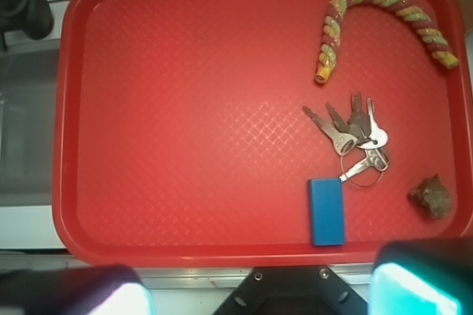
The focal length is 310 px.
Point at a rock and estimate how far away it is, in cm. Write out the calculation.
Location: (430, 195)
Opposite edges: (421, 183), (447, 214)
Span in the image = sqrt((447 - 421)^2 + (214 - 183)^2) = 40 px
Actual span ≈ 3.5 cm
Distance from the camera = focal length * actual span / span in the image = 310 * 3.5 / 40 = 27.1 cm
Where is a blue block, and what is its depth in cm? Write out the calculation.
Location: (326, 212)
Opposite edges: (325, 178), (329, 246)
Span in the image = sqrt((329 - 325)^2 + (246 - 178)^2) = 68 px
Actual span ≈ 6.2 cm
Distance from the camera = focal length * actual span / span in the image = 310 * 6.2 / 68 = 28.3 cm
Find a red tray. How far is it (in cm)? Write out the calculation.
Location: (167, 119)
Opposite edges: (55, 119), (472, 111)
Span in the image = sqrt((472 - 55)^2 + (119 - 111)^2) = 417 px
Actual span ≈ 40.2 cm
Distance from the camera = focal length * actual span / span in the image = 310 * 40.2 / 417 = 29.9 cm
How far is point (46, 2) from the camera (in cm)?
30.1
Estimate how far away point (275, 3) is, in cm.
30.4
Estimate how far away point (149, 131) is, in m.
0.293
